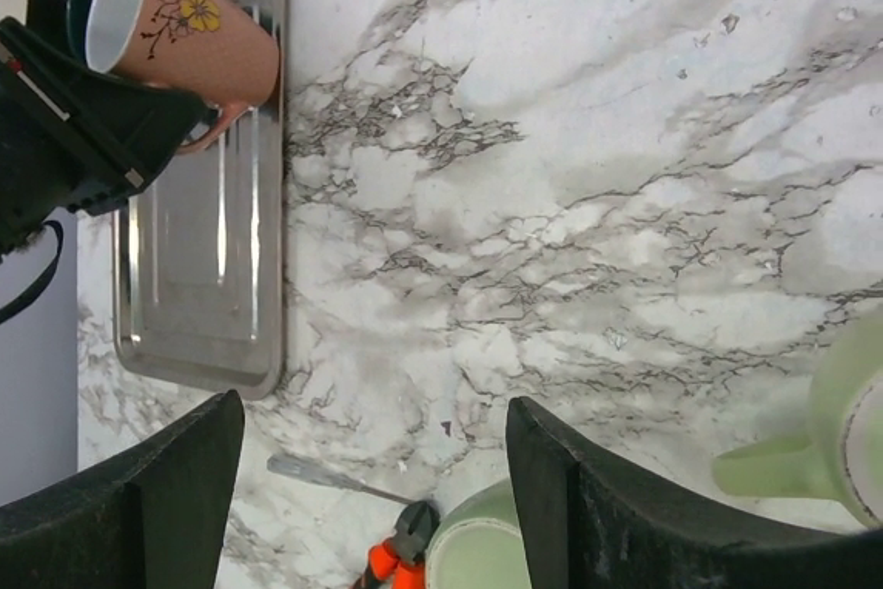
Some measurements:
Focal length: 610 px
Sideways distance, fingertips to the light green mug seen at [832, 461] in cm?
12.4cm to the right
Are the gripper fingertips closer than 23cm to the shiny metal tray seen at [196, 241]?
nope
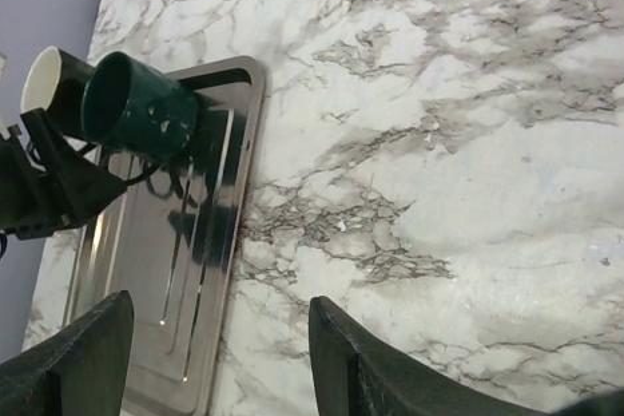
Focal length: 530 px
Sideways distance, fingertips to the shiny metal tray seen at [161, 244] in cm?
7.1cm to the left
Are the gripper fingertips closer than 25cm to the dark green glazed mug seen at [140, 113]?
nope
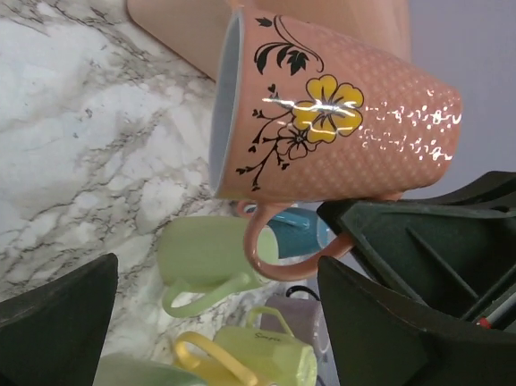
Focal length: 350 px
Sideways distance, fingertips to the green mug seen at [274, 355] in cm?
5.4cm to the right
